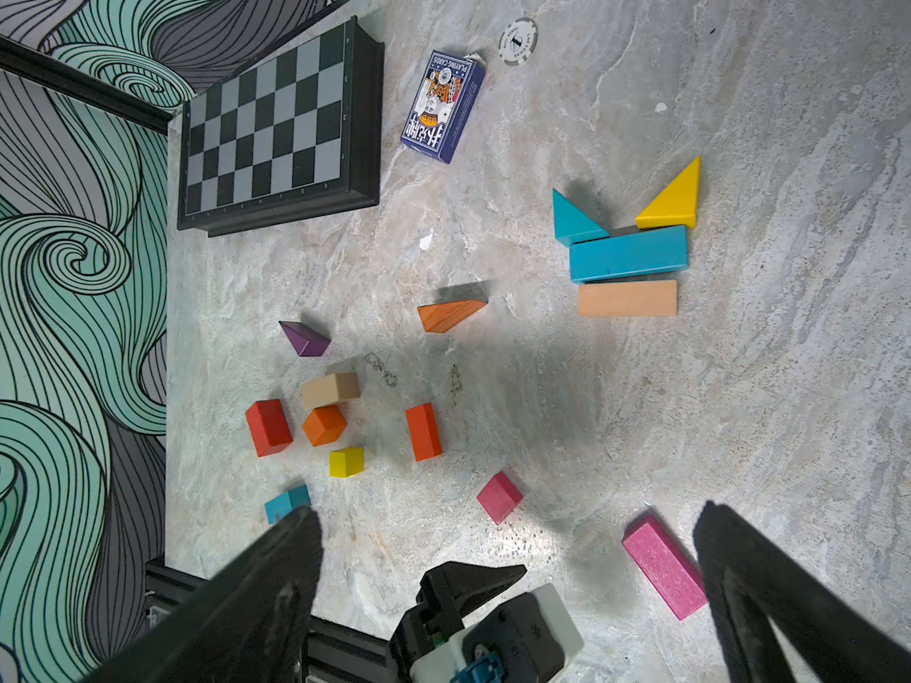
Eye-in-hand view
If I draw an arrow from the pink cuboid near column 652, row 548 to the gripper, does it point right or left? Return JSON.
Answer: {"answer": "left"}
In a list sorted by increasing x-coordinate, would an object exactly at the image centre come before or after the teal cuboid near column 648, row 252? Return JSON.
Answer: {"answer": "before"}
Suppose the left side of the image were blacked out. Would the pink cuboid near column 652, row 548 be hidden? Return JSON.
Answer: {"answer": "no"}
